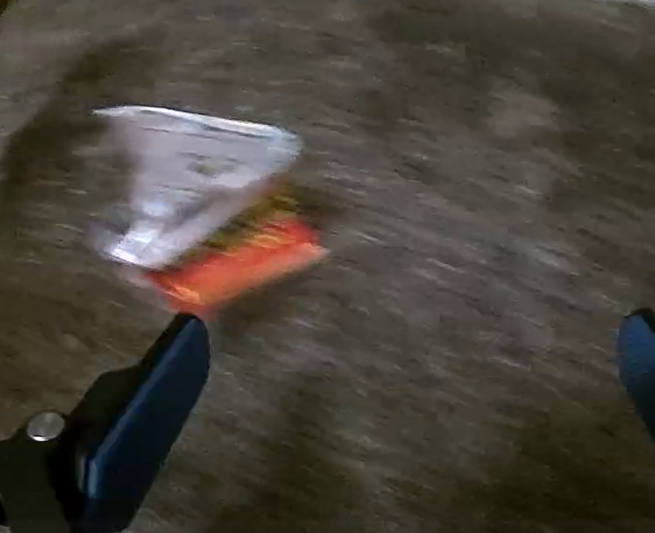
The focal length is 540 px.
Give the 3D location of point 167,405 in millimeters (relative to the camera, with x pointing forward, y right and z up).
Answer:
(100, -31, -27)

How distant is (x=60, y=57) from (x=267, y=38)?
12.9 centimetres

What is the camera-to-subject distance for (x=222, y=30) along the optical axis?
0.266 m

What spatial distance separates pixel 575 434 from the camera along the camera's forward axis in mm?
142

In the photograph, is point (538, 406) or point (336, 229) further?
point (336, 229)

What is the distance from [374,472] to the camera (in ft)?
0.479

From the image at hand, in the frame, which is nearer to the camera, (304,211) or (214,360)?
(214,360)

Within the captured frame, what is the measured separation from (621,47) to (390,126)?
13.7 centimetres

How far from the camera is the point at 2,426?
0.162m

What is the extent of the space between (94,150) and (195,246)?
105 millimetres

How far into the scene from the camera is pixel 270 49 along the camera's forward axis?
0.255m

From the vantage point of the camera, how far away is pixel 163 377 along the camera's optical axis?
9.8 centimetres

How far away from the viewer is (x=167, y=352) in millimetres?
102

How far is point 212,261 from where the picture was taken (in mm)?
172

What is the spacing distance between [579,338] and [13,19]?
385mm

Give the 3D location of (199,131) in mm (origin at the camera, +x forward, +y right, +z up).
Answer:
(165, -41, 41)

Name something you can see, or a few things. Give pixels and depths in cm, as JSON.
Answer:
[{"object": "white-and-orange packet", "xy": [207, 199], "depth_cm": 16.4}]

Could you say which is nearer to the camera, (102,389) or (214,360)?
(102,389)
